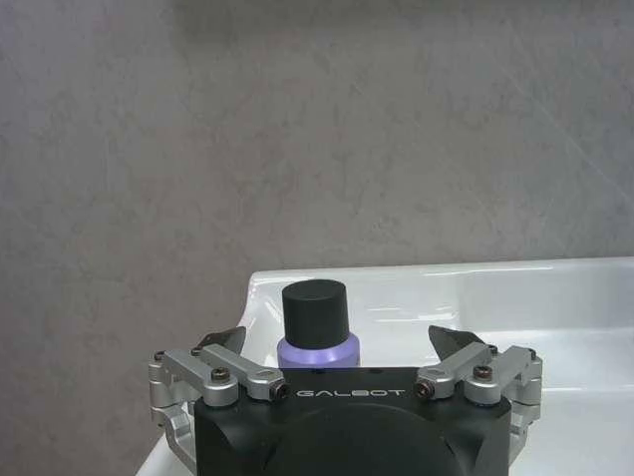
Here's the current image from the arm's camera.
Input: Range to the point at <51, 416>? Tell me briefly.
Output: Approximately 511 millimetres.
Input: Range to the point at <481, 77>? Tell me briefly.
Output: Approximately 387 millimetres.
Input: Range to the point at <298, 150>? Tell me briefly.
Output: Approximately 416 millimetres.
